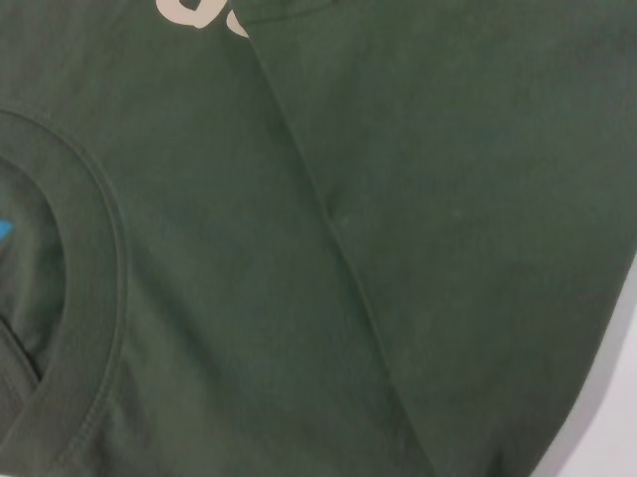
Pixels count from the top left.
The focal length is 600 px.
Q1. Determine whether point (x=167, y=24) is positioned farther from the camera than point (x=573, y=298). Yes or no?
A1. Yes.

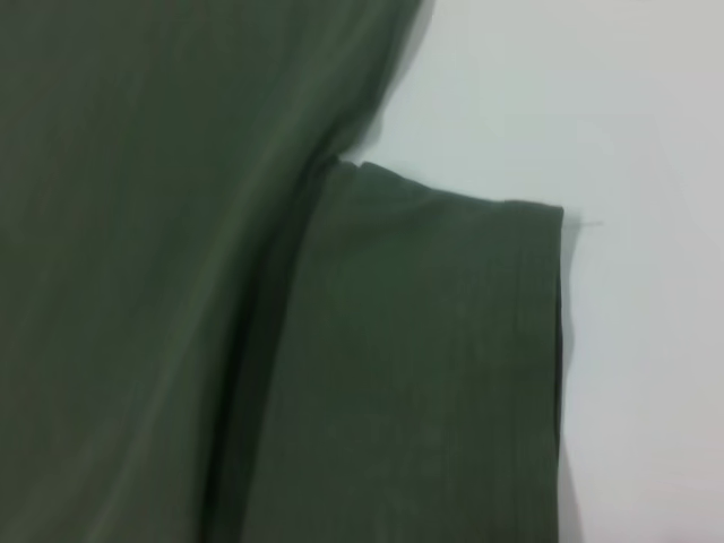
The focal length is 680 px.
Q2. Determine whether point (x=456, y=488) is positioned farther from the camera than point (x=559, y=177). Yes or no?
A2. No.

